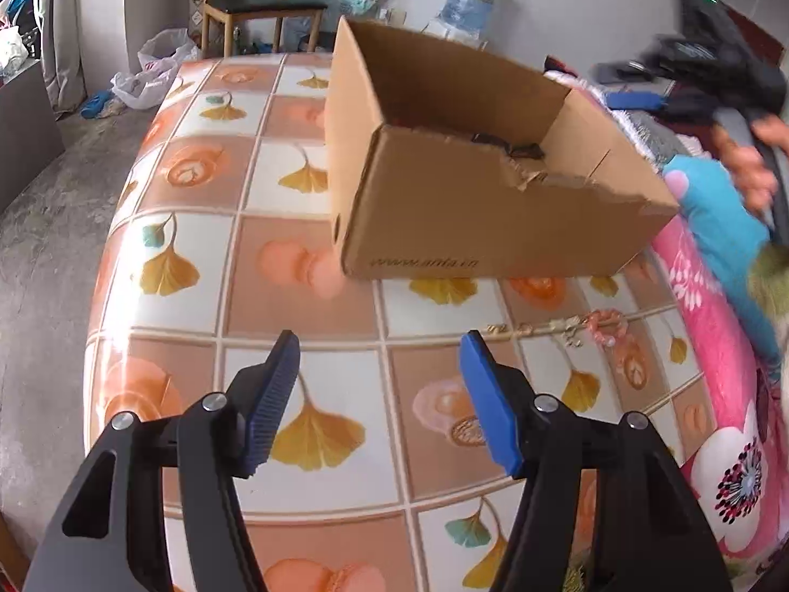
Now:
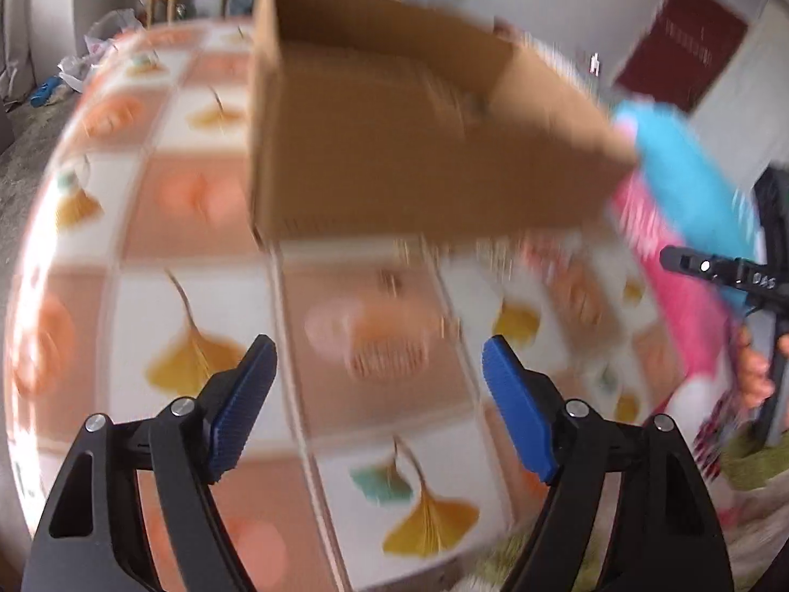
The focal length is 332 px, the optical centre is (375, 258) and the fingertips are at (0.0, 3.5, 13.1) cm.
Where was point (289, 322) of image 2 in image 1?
[399, 401]
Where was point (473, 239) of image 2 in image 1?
[548, 319]
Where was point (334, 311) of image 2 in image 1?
[437, 391]
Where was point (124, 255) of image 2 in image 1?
[227, 326]
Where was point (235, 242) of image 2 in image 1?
[343, 319]
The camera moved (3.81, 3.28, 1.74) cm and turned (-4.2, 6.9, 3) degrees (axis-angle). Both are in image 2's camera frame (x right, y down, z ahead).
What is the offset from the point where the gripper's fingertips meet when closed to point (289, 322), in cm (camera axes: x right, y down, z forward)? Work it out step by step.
Match in image 1: (399, 401)
Lens distortion: small
Without the rotation = (399, 401) rotated by (4.2, -6.9, -3) degrees = (365, 372)
Shift in x = 365 - 289 = 76 px
Pixels from centre = 365 - 375 = -10 px
Depth = (focal length * move right - pixels from centre * move ahead) / shift = (332 * 3.81 - (-10) * 1.74) / 76 = (1264.92 - (-17.4)) / 76 = 1282.32 / 76 = 16.9 cm
Right of the camera ≈ -4.5 cm
Down from the camera ≈ 3.4 cm
Offset = (right, down, depth) - fingertips = (-4.5, 3.4, 16.9) - (0.0, 3.5, 13.1) = (-4.5, -0.1, 3.8) cm
Would the fingertips close on that exact spot? no
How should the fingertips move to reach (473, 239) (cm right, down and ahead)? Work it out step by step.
Match in image 1: (548, 319)
Lens distortion: too large to triangulate
Depth ≈ 23.2 cm
Right of the camera ≈ 7.1 cm
Down from the camera ≈ -1.3 cm
Offset = (right, down, depth) - fingertips = (7.1, -1.3, 23.2) - (0.0, 3.5, 13.1) = (7.1, -4.8, 10.1) cm
Would the fingertips close on that exact spot? no
